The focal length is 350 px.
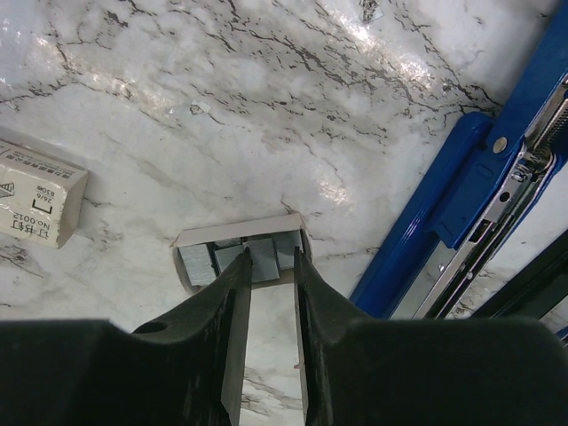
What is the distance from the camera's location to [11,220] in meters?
0.13

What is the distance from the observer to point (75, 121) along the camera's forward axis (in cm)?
12.9

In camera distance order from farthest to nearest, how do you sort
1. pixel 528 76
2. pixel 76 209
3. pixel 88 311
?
1. pixel 88 311
2. pixel 76 209
3. pixel 528 76

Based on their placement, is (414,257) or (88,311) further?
(88,311)

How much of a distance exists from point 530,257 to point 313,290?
0.14 metres

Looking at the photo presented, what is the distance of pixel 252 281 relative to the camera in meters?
0.16

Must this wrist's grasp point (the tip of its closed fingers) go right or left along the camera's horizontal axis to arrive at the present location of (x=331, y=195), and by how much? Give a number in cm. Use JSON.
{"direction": "right", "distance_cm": 2.6}

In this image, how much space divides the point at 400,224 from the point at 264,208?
0.06 meters

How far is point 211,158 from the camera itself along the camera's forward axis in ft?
0.46

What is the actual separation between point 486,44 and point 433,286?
0.09m

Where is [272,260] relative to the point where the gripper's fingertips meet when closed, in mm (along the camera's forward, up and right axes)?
(5, 0, 0)

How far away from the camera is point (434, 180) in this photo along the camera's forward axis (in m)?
0.14

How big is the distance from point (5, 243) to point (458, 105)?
7.92 inches

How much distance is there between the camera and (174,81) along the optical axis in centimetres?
12.5

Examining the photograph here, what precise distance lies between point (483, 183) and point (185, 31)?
0.385ft

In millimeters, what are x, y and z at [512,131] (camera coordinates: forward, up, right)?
(118, 28, 78)

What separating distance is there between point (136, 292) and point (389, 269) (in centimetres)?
12.3

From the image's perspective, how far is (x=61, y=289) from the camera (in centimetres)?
16.8

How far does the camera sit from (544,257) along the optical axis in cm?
17.3

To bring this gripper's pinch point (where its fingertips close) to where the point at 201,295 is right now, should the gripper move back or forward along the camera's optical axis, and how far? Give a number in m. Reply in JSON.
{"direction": "back", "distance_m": 0.051}

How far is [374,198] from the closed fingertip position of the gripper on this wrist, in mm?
53

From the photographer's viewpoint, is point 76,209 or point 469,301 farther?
point 469,301

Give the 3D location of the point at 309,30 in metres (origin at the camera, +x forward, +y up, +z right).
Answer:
(0.119, 0.063, 0.008)

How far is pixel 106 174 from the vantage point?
5.52 inches

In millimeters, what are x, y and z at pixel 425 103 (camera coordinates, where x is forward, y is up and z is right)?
(134, 43, 54)

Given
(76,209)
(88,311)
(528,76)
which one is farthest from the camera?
(88,311)

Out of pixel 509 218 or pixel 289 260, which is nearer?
pixel 509 218
